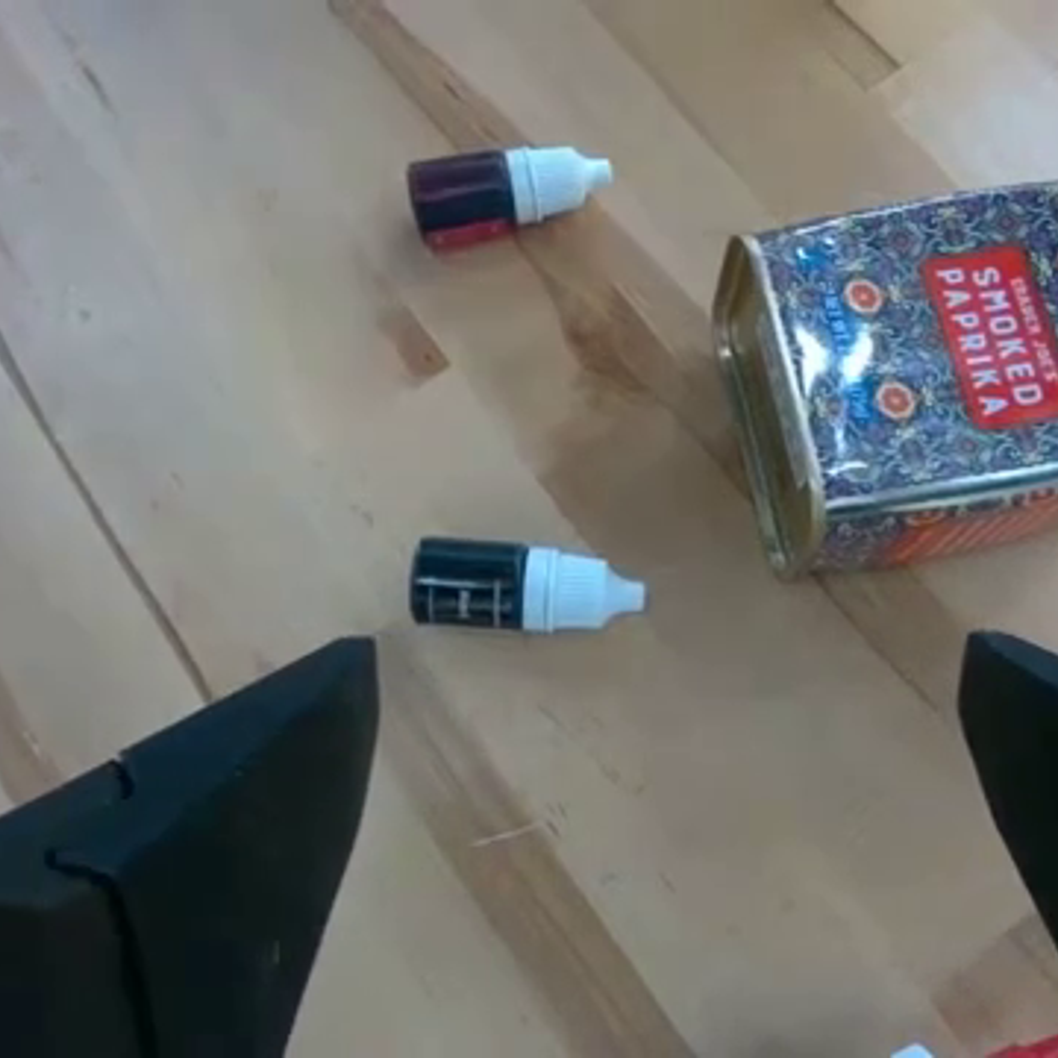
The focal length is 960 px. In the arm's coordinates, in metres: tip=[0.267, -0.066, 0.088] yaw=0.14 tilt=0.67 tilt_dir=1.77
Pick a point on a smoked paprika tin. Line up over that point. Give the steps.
Smoked paprika tin: pixel (956, 365)
Spot straight below the gripper: (672, 757)
Error right in the image ≈ 0.054 m
Error up in the image ≈ 0.070 m
Image right, in the arm's axes = (cos(yaw), sin(yaw)) = (cos(0.14), sin(0.14)) = (0.990, 0.140)
Image up, in the arm's axes = (-sin(yaw), cos(yaw)) = (-0.140, 0.990)
Move = error right × image right + error up × image up = 0.054 × (0.990, 0.140) + 0.070 × (-0.140, 0.990) = (0.044, 0.077) m
New position = tip + move = (0.267, -0.066) + (0.044, 0.077) = (0.311, 0.011) m
Distance to move = √(0.044² + 0.077²) = 0.089 m
Lined up before the move (within 0.02 m)? 0.089 ≥ 0.02, so no
